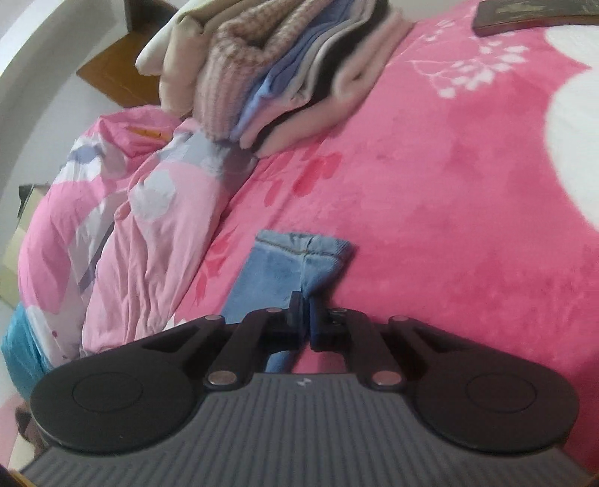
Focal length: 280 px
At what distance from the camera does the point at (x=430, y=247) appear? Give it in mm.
Looks like 113 mm.
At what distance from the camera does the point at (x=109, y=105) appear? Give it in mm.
Looks like 1830 mm.
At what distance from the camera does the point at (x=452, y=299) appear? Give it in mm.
Looks like 92 mm.
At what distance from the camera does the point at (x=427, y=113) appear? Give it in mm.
Looks like 164 mm.
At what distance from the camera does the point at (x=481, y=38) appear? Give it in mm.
Looks like 150 mm.
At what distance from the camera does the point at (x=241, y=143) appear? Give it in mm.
Looks like 462 mm.
